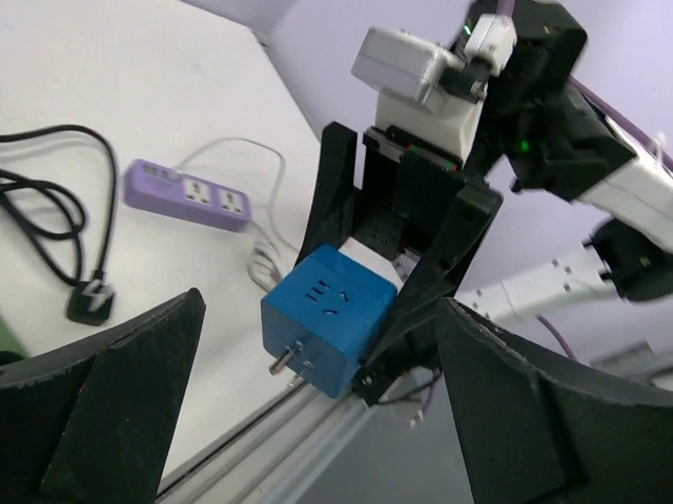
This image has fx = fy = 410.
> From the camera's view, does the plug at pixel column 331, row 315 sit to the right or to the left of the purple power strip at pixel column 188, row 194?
right
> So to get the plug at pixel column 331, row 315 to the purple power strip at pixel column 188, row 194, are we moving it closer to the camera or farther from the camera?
farther
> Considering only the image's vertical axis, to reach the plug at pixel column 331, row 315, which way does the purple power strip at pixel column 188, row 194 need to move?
down
